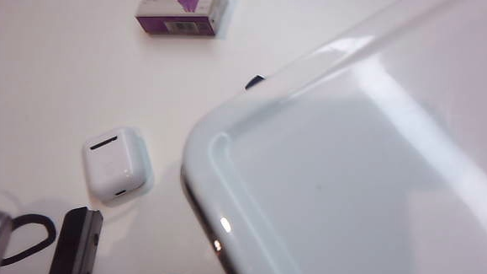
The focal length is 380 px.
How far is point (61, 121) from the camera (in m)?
0.345
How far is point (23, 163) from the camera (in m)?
0.329
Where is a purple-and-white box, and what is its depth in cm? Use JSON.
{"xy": [181, 4], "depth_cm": 35.3}
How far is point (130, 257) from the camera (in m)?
0.267
